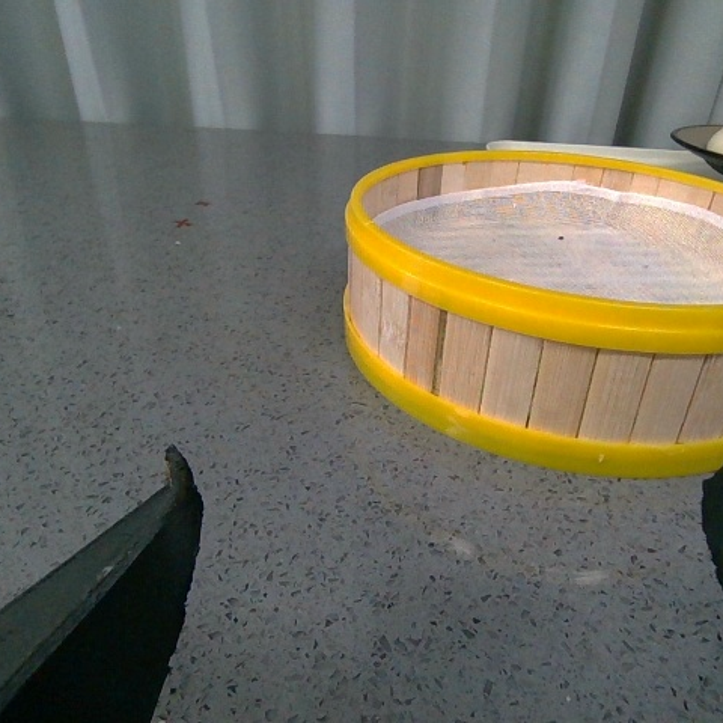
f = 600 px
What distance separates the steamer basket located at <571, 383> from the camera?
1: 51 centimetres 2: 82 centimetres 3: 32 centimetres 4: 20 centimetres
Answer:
4
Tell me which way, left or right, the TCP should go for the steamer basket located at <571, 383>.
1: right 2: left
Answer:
1
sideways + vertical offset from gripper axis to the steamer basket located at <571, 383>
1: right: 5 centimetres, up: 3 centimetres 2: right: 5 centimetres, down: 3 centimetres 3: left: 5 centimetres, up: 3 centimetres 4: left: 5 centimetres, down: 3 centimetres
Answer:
2
